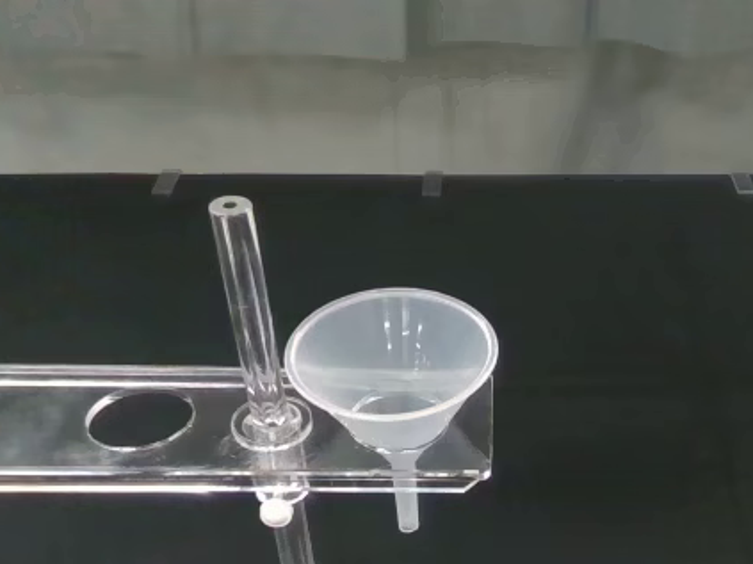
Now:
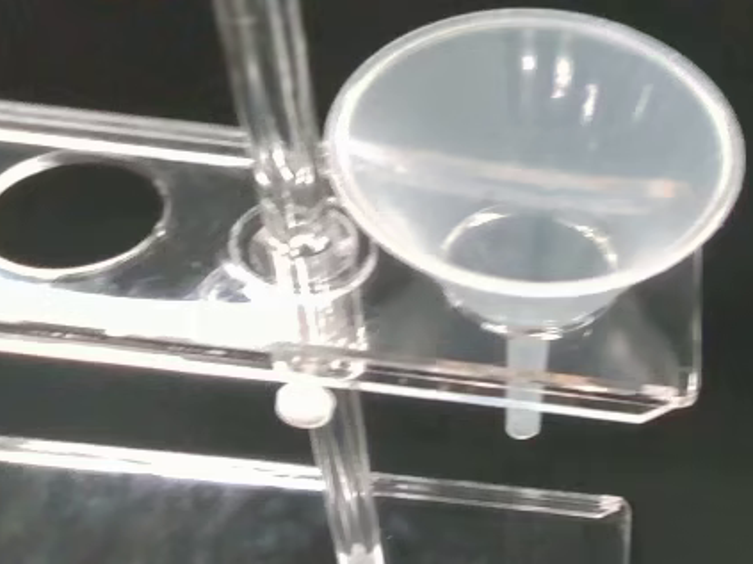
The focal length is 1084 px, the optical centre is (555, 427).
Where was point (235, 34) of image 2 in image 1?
[237, 315]
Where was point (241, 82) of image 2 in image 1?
[239, 339]
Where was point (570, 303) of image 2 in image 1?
[419, 422]
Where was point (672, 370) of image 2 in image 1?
[478, 462]
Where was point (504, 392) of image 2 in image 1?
[391, 483]
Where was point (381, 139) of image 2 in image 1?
[314, 362]
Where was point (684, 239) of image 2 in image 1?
[473, 384]
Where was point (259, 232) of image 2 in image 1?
[246, 417]
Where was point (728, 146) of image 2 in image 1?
[490, 342]
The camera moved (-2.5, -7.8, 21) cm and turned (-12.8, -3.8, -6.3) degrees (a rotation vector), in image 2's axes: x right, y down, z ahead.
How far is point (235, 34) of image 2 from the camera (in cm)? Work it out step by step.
Match in image 1: (237, 315)
Lens distortion: small
With the camera's turn undone = (237, 315) rotated by (12.8, 3.8, 6.3) degrees = (327, 32)
Disparity in x = 327 - 235 = 92 px
Pixels from centre = 327 - 555 = -228 px
Depth = (focal length * move right - pixels from centre * move ahead) / disparity = (1084 * (-2.5) - (-228) * 21) / 92 = (-2710 - (-4788)) / 92 = 2078 / 92 = 22.6 cm
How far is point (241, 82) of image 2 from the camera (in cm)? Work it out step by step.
Match in image 1: (239, 339)
Lens distortion: small
With the camera's turn undone = (239, 339) rotated by (12.8, 3.8, 6.3) degrees = (328, 59)
Disparity in x = 328 - 241 = 87 px
Pixels from centre = 328 - 555 = -227 px
Depth = (focal length * move right - pixels from centre * move ahead) / disparity = (1084 * (-2.5) - (-227) * 21) / 87 = (-2710 - (-4767)) / 87 = 2057 / 87 = 23.6 cm
